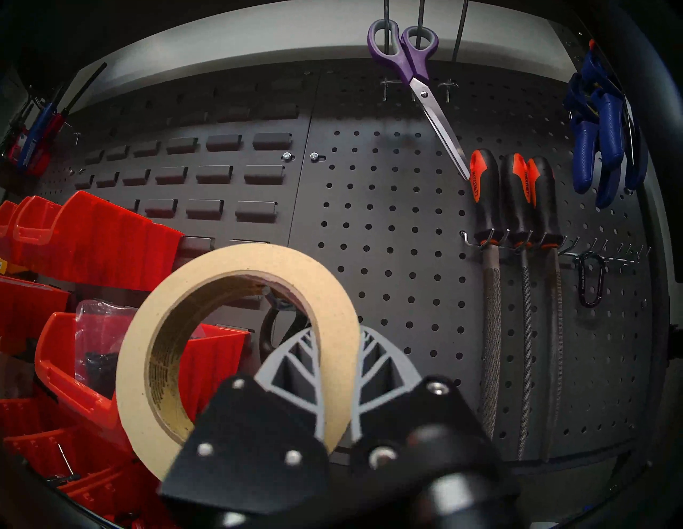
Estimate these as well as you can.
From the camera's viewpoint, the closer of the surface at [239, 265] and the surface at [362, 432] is the surface at [362, 432].
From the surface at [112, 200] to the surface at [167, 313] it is 376 mm.
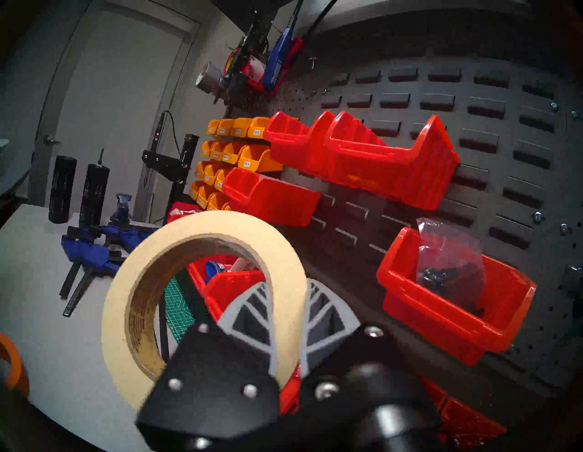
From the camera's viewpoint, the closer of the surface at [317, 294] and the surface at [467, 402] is the surface at [317, 294].
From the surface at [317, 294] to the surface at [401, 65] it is 429 mm.
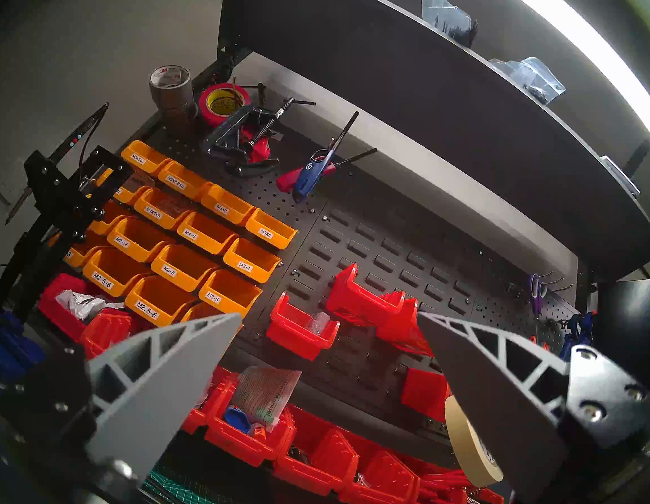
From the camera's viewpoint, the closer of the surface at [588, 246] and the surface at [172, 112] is the surface at [172, 112].
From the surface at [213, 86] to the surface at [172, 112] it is 109 mm.
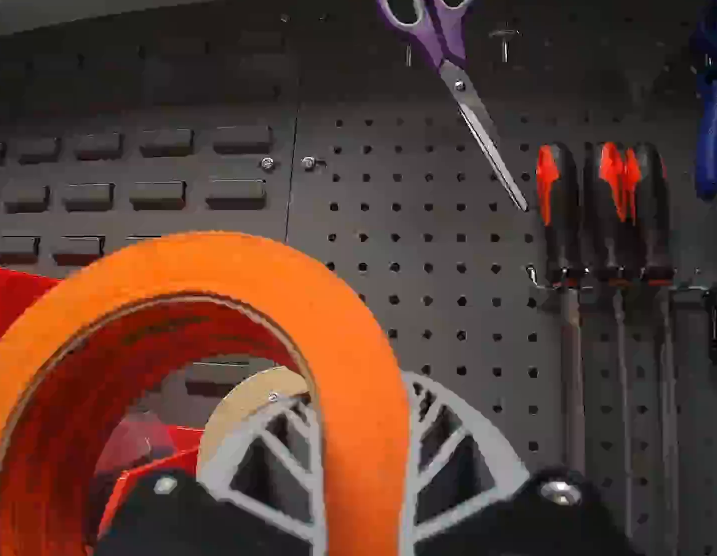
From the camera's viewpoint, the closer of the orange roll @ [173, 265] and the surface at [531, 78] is the orange roll @ [173, 265].
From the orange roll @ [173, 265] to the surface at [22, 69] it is 516 mm.
